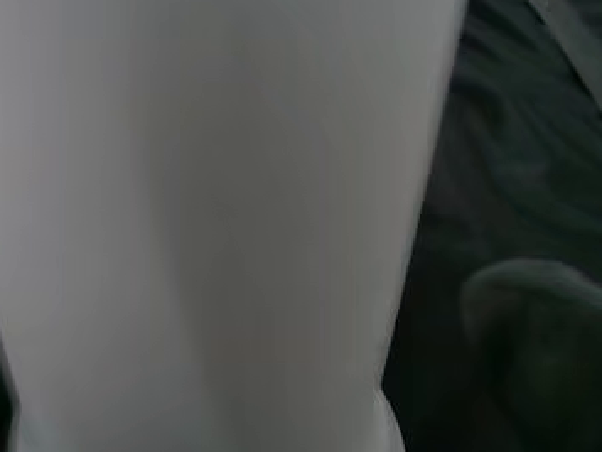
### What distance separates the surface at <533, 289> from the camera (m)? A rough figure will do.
That's 0.08 metres.

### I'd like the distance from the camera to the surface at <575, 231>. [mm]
It's 175 millimetres away.

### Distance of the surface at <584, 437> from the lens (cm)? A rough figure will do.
Approximately 8 centimetres.

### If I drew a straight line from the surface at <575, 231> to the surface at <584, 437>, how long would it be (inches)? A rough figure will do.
Looks like 4 inches.

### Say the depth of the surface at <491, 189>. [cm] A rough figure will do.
The surface at <491, 189> sits about 19 centimetres away.

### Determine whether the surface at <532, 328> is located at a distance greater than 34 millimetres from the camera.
Yes

